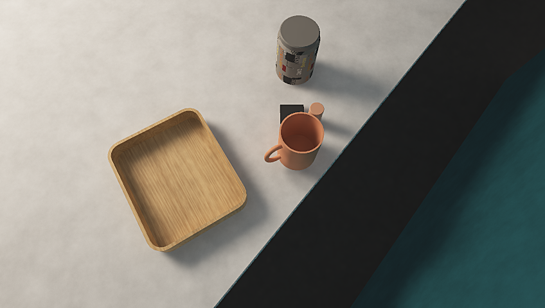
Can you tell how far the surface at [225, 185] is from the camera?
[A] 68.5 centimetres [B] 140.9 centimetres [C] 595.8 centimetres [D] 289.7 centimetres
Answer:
A
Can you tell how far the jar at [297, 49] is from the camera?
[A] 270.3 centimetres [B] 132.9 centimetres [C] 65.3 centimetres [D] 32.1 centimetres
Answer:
C
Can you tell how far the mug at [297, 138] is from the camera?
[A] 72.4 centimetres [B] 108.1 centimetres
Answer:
A
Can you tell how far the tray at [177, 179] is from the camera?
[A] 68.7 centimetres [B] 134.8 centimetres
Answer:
A
